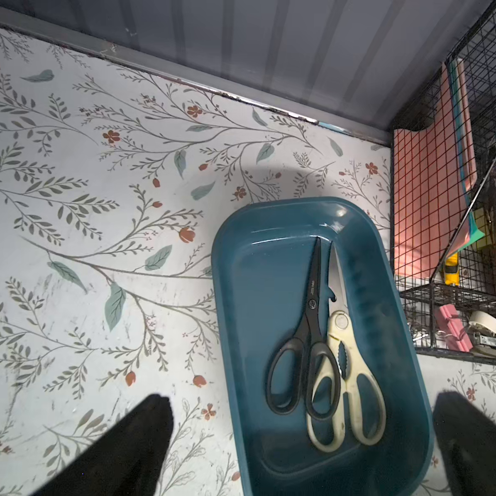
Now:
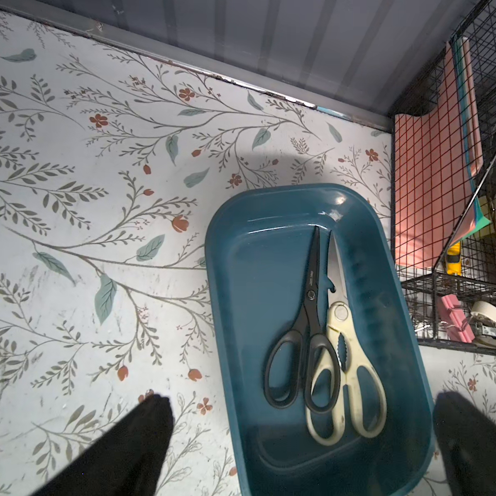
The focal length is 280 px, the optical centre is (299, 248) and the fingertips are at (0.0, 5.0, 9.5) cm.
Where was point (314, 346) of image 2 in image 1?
[315, 354]
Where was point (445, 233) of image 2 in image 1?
[441, 244]
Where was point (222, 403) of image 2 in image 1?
[226, 409]
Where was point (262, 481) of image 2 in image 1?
[264, 485]
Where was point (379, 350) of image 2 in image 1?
[378, 358]
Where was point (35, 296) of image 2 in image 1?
[49, 304]
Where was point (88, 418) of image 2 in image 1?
[96, 421]
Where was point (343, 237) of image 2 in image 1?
[343, 248]
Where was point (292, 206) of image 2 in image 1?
[295, 218]
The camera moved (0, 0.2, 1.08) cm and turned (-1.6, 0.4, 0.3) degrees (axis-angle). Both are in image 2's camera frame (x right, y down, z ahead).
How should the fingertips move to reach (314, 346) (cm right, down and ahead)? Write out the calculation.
Same point in image 1: (315, 354)
Lens distortion: small
Corrected for the turn = (315, 354) rotated by (1.6, -0.4, -0.3) degrees = (313, 345)
Parallax in x = 313 - 314 = -1 px, too small to triangulate
Depth ≈ 26.9 cm
Right of the camera ≈ 1.5 cm
Down from the camera ≈ 8.9 cm
From the fingertips = (right, down, depth) - fingertips = (1.5, 8.9, 26.9) - (0.0, 5.0, 9.5) = (1.5, 3.9, 17.4) cm
Between the fingers? no
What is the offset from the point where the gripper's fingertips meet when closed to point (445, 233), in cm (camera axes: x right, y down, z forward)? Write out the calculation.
Same point in image 1: (441, 244)
Lens distortion: small
Corrected for the turn = (441, 244) rotated by (1.6, -0.4, -0.3) degrees = (439, 235)
Parallax in x = 439 - 445 = -6 px, too small to triangulate
Depth ≈ 26.3 cm
Right of the camera = (x - centre x) * depth / focal length = (445 - 299) * 26.3 / 280 = 13.7 cm
Down from the camera = (y - centre y) * depth / focal length = (233 - 248) * 26.3 / 280 = -1.4 cm
From the fingertips = (right, down, depth) - fingertips = (13.7, -1.4, 26.3) - (0.0, 5.0, 9.5) = (13.7, -6.4, 16.8) cm
Between the fingers? no
